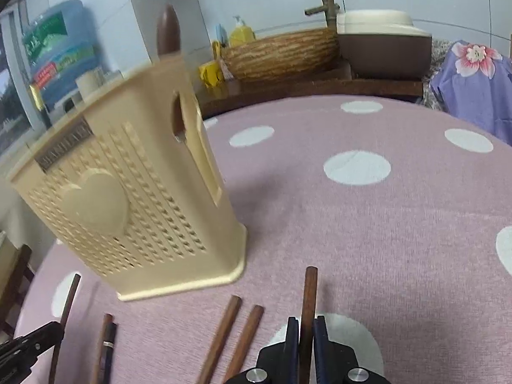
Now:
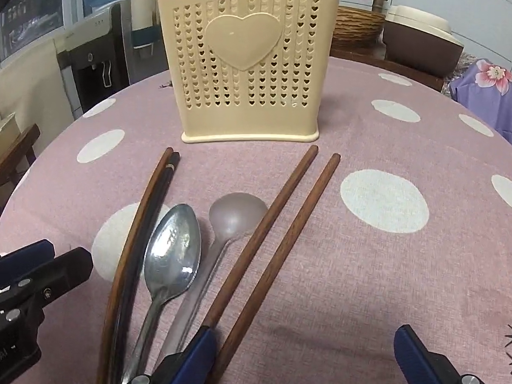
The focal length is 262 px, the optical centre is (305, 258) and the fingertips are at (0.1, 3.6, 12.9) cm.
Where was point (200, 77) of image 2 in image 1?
[92, 248]
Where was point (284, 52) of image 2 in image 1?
[141, 205]
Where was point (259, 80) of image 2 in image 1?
[140, 239]
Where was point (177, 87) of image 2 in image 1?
[82, 259]
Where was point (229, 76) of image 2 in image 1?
[113, 242]
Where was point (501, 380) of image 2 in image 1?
out of view
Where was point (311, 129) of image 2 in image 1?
[229, 266]
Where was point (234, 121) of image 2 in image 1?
[149, 278]
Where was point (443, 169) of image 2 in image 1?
[418, 268]
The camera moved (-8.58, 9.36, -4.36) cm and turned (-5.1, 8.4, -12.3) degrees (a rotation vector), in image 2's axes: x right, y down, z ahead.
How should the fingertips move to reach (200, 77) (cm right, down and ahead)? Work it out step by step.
Same point in image 1: (92, 248)
Lens distortion: too large to triangulate
Depth by eye ≈ 16.3 cm
Right of the camera ≈ -8.5 cm
Down from the camera ≈ -14.8 cm
Offset = (right, down, depth) - fingertips = (-8.5, -14.8, 16.3) - (0.1, 3.6, 12.9) = (-8.6, -18.4, 3.4) cm
Would the fingertips close on that exact spot? no
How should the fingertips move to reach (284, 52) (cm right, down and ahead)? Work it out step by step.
Same point in image 1: (141, 205)
Lens distortion: too large to triangulate
Depth by eye ≈ 15.2 cm
Right of the camera ≈ -1.6 cm
Down from the camera ≈ -15.5 cm
Offset = (right, down, depth) - fingertips = (-1.6, -15.5, 15.2) - (0.1, 3.6, 12.9) = (-1.7, -19.1, 2.3) cm
Would the fingertips close on that exact spot? no
